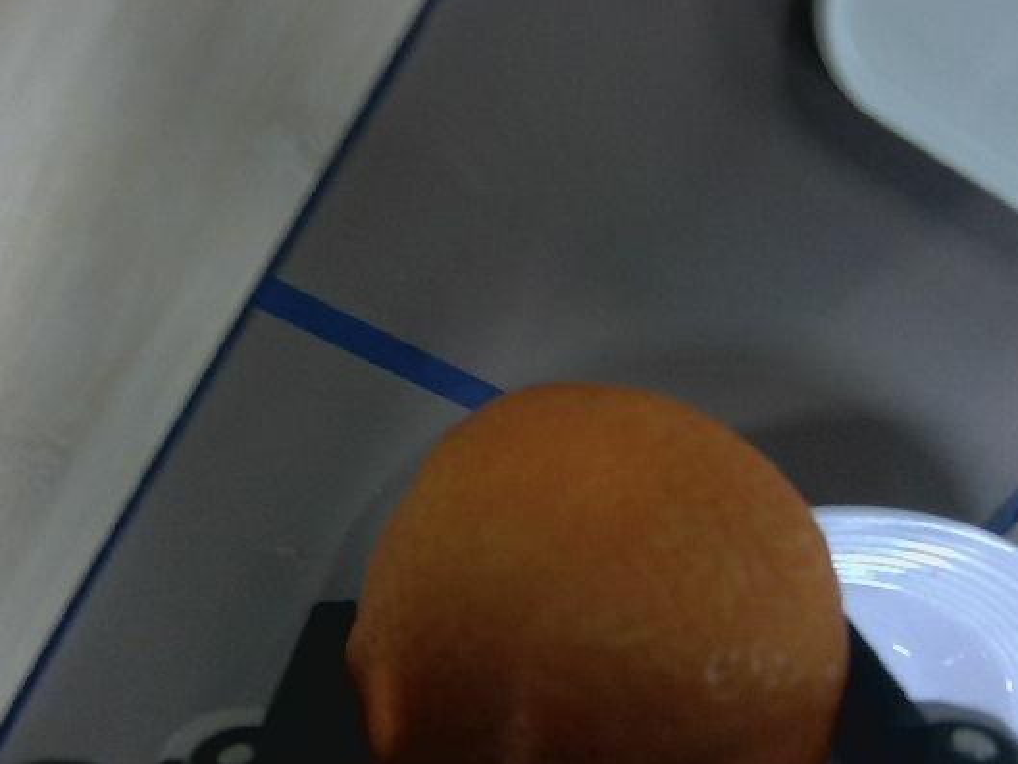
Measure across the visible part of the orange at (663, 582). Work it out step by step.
Physical size ≈ 6.9 cm
Endpoints: (366, 582), (836, 582)
Size in pixels = 836 - 366 = 470 px
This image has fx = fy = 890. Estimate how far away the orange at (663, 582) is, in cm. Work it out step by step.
Distance from the camera = focal length · physical size / size in pixels = 890 · 6.9 / 470 = 13.1 cm
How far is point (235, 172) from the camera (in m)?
0.216
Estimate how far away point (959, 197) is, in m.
0.238
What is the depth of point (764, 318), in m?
0.247
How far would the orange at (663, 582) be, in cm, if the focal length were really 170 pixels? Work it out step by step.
Distance from the camera = focal length · physical size / size in pixels = 170 · 6.9 / 470 = 2.5 cm
